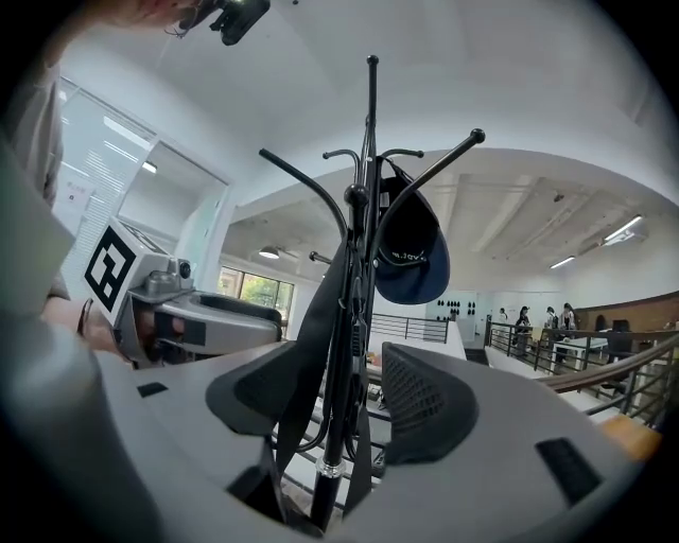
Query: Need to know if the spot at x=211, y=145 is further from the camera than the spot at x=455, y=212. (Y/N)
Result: N
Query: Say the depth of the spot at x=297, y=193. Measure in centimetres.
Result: 120.8
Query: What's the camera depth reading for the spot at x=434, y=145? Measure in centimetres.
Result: 67.9
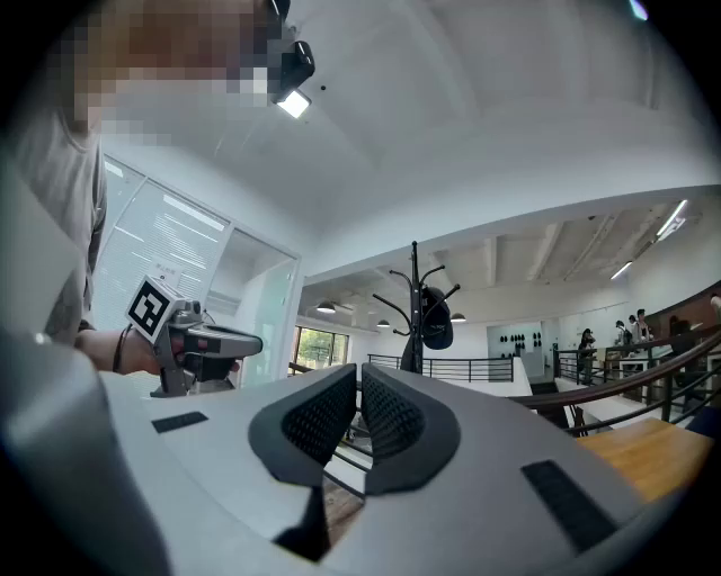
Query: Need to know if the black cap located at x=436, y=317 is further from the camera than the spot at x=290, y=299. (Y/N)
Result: N
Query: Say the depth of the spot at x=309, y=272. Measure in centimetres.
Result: 216.0
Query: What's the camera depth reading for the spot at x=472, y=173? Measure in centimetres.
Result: 116.8
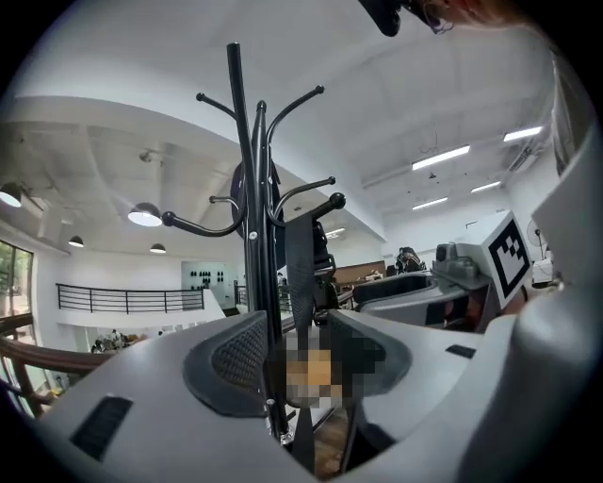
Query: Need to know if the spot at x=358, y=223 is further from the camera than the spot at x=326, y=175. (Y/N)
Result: Y
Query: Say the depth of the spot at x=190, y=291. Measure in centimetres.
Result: 422.3
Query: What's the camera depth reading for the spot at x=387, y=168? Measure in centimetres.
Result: 283.5
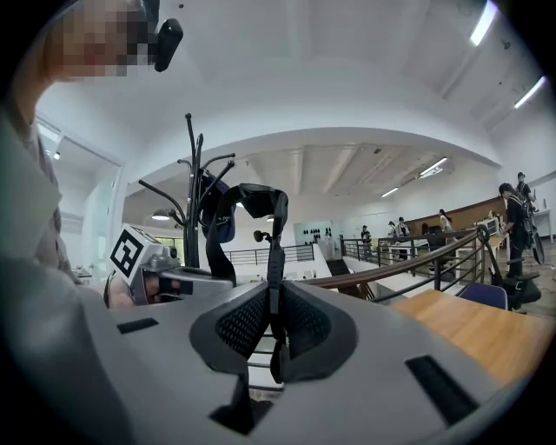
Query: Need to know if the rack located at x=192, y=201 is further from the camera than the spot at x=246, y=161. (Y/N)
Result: N
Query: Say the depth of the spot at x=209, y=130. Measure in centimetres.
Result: 103.8
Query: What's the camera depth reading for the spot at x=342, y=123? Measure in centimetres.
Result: 86.1
